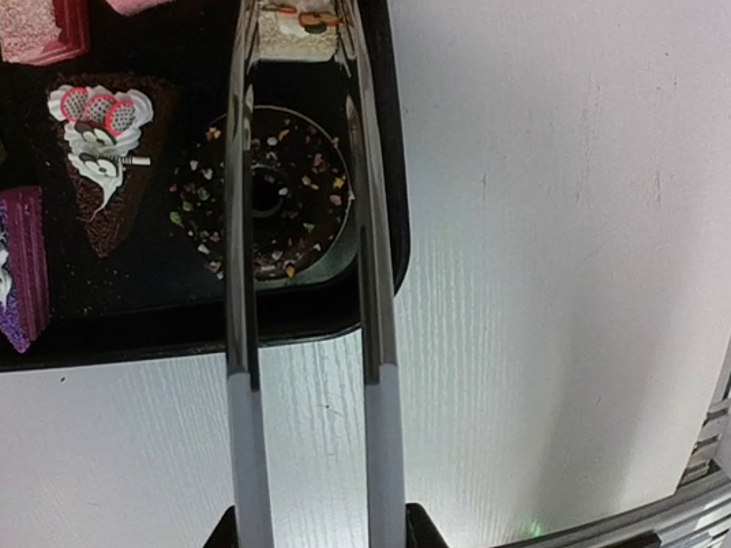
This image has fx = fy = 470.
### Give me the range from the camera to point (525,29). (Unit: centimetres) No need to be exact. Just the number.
18

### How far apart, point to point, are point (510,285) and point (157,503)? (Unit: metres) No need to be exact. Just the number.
0.24

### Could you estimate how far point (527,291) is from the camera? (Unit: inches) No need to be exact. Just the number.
9

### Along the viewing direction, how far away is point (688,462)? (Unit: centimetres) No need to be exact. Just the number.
32

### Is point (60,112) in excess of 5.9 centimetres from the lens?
Yes

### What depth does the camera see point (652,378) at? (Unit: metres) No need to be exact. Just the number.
0.25

